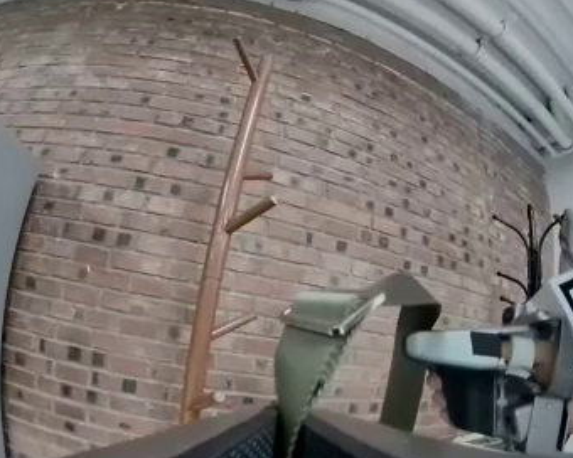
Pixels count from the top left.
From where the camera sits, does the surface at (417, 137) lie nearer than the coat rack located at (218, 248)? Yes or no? No
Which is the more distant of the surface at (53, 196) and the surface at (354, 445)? The surface at (53, 196)
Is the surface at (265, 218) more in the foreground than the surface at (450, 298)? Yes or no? Yes
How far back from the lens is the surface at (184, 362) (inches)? 23.9 inches
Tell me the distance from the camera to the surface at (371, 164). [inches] 37.0 inches
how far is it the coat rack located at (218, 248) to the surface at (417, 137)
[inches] 41.2 inches
